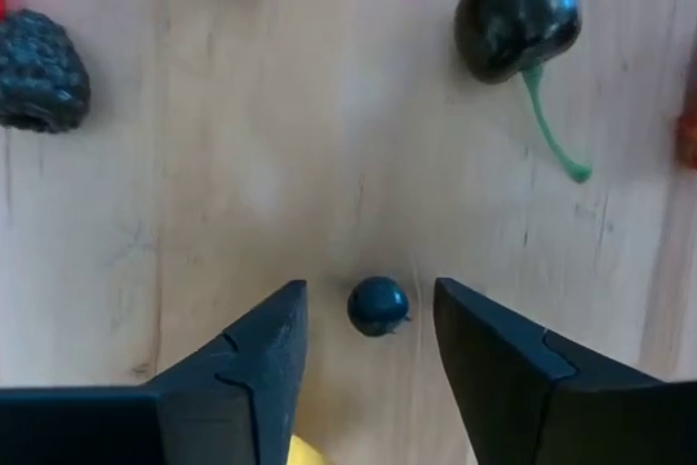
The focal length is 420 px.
How close are the fingertips to the blackberry, distance-wise?
1: 2.0 in
2: 12.9 in
3: 7.0 in
4: 3.8 in
4
Need to align with the dark cherry: what's my horizontal and vertical correction?
1: left by 1.0 in; up by 2.5 in
2: right by 1.0 in; down by 2.5 in
3: right by 1.0 in; up by 2.5 in
4: left by 1.0 in; down by 2.5 in
3
Distance between end-effector fingertips and the small dark blueberry? I need it in inches.
0.1 in
